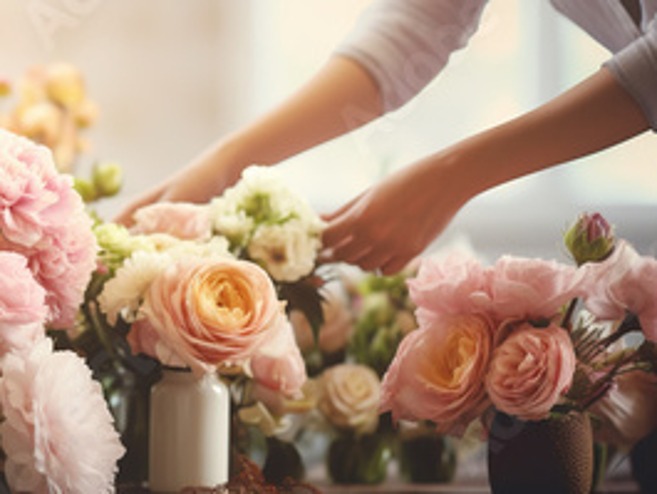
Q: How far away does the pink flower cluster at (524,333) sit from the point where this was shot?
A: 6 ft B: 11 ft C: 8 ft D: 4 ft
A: D
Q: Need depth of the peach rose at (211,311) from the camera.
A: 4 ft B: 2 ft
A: A
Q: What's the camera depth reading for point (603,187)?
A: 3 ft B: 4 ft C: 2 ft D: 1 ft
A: B
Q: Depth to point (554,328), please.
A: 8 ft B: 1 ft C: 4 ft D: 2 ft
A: C
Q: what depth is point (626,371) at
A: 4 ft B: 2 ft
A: A
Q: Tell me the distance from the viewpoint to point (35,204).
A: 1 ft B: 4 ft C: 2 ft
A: B
